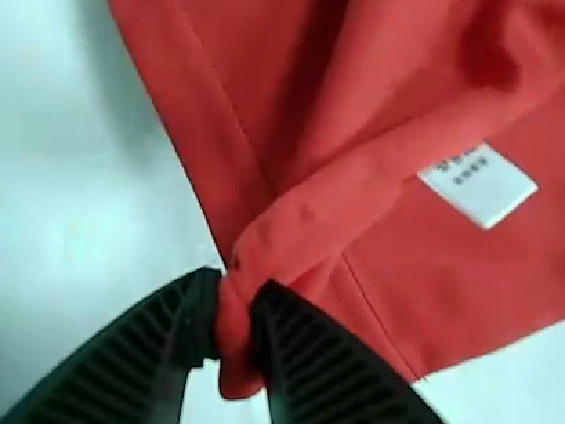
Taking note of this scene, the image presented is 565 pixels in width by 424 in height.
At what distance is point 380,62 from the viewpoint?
0.145m

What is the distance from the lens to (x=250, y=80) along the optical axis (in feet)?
0.485

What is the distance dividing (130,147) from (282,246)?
0.060m

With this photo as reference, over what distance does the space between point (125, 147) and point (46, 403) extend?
0.094 meters

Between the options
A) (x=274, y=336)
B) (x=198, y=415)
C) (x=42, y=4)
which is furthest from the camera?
(x=198, y=415)

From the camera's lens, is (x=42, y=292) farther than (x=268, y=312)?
Yes

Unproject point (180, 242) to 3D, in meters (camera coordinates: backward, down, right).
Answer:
(-0.184, 0.009, -0.030)

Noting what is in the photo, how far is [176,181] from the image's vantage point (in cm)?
17.5

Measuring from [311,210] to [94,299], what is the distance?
0.087 metres

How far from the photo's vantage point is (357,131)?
0.488 feet

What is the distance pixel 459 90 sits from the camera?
0.510 ft

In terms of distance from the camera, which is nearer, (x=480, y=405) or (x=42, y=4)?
(x=42, y=4)

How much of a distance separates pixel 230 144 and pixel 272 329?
5.1 centimetres

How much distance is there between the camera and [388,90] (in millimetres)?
149

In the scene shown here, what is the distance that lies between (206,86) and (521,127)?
0.087m

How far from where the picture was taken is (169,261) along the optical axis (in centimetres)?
18.6

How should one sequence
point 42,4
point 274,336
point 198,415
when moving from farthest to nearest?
point 198,415, point 42,4, point 274,336

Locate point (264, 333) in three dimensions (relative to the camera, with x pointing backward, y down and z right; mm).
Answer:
(-117, 23, -3)

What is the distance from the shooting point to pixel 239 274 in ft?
0.434

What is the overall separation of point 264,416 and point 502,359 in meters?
0.079

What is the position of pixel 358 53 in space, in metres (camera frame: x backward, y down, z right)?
(-0.143, -0.036, 0.017)

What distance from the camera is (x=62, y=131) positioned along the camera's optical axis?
0.168 meters

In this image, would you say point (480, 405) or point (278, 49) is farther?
point (480, 405)
